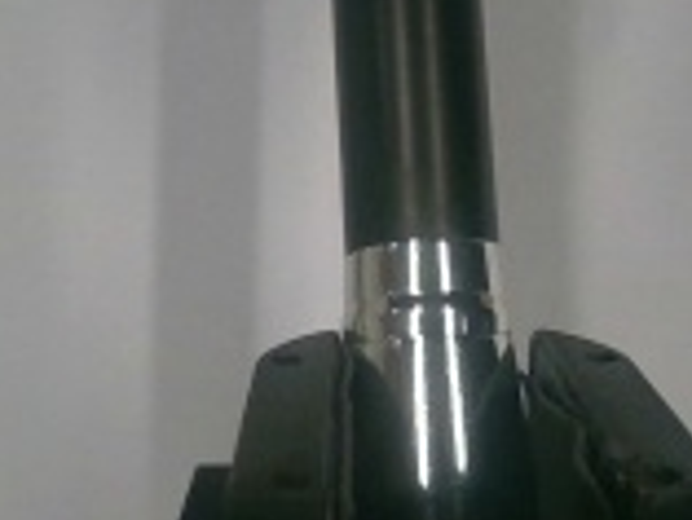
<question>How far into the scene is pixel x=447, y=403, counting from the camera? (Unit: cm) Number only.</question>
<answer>8.0</answer>
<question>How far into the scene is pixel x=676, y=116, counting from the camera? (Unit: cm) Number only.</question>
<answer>17.6</answer>
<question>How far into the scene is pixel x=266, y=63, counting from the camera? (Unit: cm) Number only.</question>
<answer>18.0</answer>
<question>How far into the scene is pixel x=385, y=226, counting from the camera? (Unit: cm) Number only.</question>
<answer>8.5</answer>
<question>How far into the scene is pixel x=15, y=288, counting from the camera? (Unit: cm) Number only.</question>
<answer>18.0</answer>
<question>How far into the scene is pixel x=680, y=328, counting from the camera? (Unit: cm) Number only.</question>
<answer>17.5</answer>
